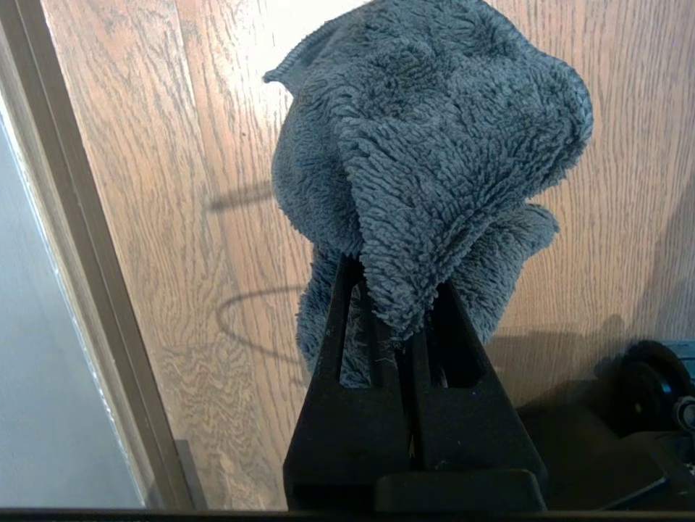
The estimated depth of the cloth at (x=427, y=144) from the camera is 97mm.
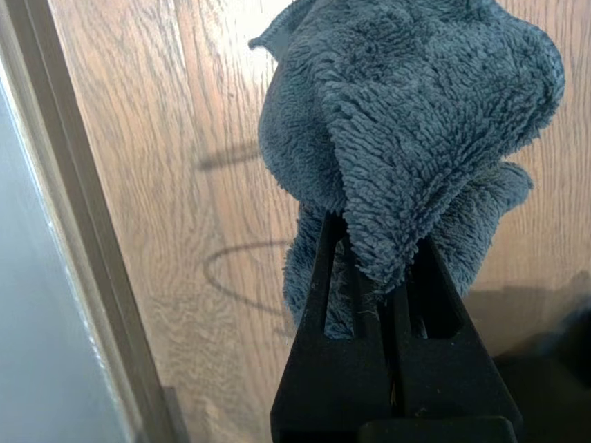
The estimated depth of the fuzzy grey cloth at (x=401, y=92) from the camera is 96mm.
